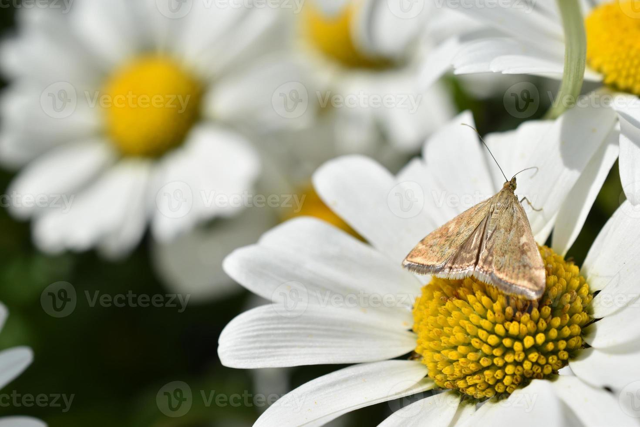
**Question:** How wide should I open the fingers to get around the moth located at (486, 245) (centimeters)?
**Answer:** about 1.7 cm

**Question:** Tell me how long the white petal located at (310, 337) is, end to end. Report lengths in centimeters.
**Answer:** about 2.3 cm

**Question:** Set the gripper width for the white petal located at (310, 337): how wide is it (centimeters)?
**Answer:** about 0.7 cm

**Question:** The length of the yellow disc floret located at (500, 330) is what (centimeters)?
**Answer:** about 2.0 cm

